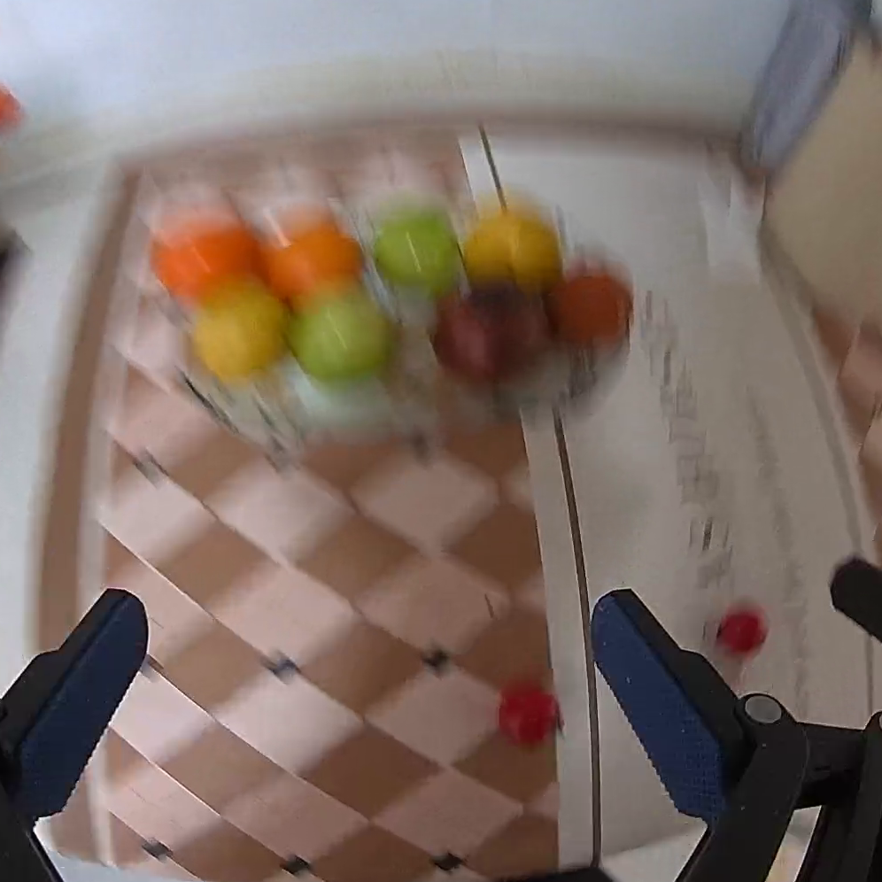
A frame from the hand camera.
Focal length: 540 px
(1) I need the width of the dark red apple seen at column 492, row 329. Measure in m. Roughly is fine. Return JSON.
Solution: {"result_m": 0.06}
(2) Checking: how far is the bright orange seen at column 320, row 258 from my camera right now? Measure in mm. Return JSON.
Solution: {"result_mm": 307}
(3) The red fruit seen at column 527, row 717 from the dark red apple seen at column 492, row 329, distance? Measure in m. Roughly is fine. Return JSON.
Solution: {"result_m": 0.20}
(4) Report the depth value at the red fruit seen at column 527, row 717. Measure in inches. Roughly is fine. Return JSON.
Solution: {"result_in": 9}
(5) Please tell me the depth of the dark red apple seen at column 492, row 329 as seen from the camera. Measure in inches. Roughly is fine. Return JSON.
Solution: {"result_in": 10}
